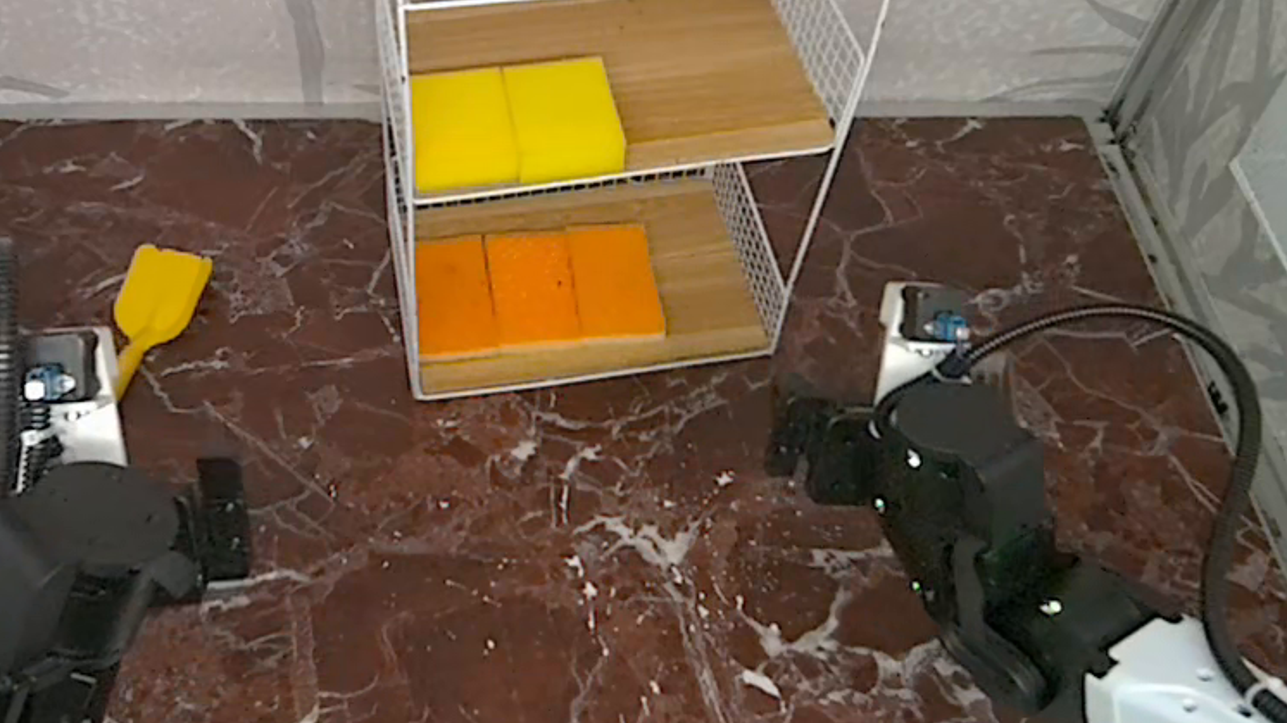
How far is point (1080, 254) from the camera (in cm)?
113.5
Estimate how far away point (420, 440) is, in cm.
101.2
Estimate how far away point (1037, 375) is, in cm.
105.0
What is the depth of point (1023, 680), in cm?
60.3
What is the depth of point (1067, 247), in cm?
114.1
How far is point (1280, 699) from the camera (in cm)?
53.1
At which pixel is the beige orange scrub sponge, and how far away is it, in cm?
(473, 290), 106.8 cm
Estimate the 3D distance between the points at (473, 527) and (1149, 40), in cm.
79.6
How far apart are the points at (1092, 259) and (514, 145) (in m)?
0.608
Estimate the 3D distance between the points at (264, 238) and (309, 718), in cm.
43.3
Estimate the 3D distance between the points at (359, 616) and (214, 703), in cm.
11.6
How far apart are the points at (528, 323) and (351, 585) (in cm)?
25.5
